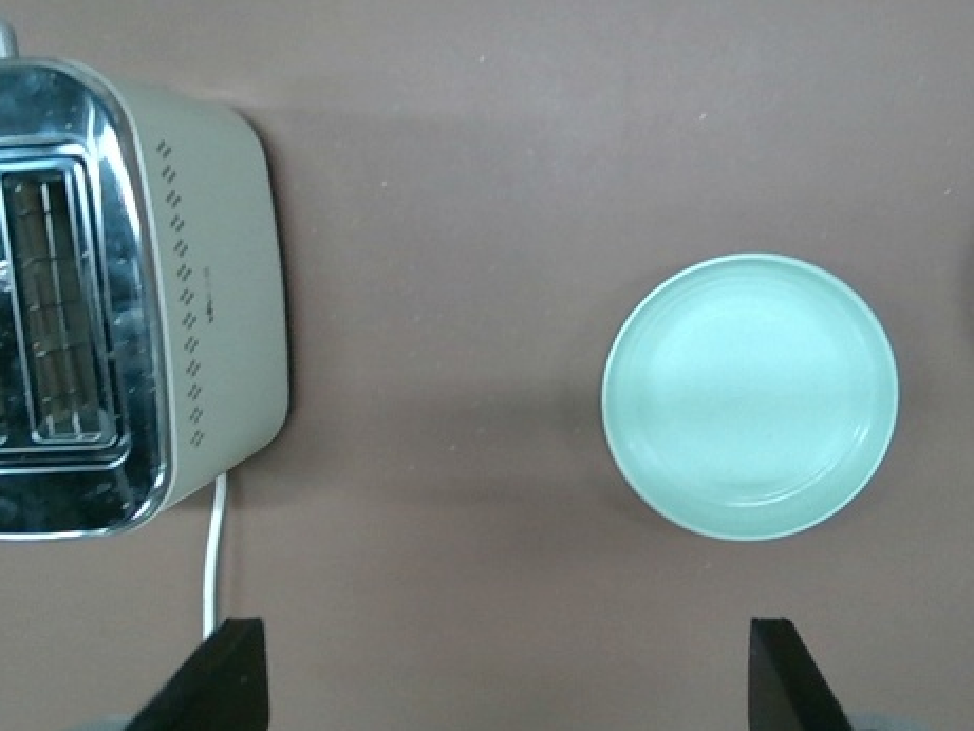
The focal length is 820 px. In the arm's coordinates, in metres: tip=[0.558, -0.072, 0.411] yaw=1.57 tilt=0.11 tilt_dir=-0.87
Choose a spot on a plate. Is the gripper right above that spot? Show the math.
Plate: pixel (751, 379)
Where the gripper would land: (597, 321)
Error right in the picture ≈ 0.107 m
Error up in the picture ≈ -0.041 m
Picture right, in the arm's axes = (cos(yaw), sin(yaw)) = (cos(1.57), sin(1.57)) = (0.001, 1.000)
Picture up, in the arm's axes = (-sin(yaw), cos(yaw)) = (-1.000, 0.001)
Move = error right · picture right + error up · picture up = 0.107 · (0.001, 1.000) + (-0.041) · (-1.000, 0.001) = (0.041, 0.107) m
Goal = tip + move = (0.558, -0.072) + (0.041, 0.107) = (0.599, 0.035) m
Distance to move = √(0.041² + 0.107²) = 0.115 m
Lined up (within 0.02 m)? 0.115 ≥ 0.02, so no
